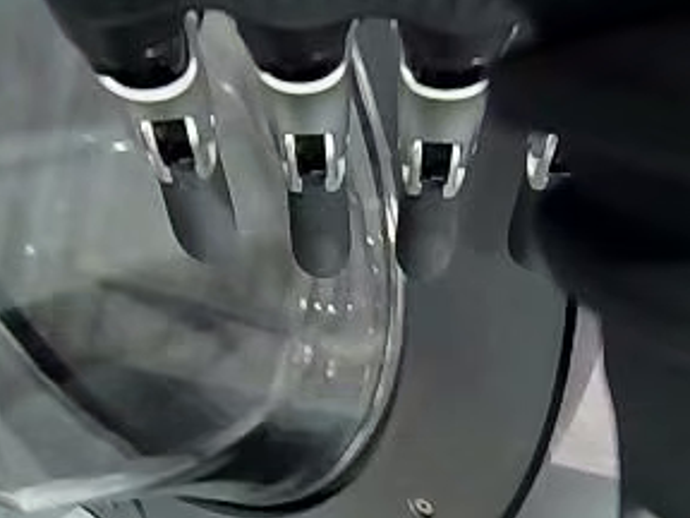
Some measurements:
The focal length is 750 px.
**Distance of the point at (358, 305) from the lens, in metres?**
0.270 m.

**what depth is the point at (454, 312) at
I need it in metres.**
0.243 m.

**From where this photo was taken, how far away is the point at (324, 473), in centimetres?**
31.5 cm.

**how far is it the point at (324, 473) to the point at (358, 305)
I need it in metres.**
0.089 m.

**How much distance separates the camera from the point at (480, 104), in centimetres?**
14.3 cm.

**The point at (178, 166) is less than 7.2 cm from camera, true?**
No.

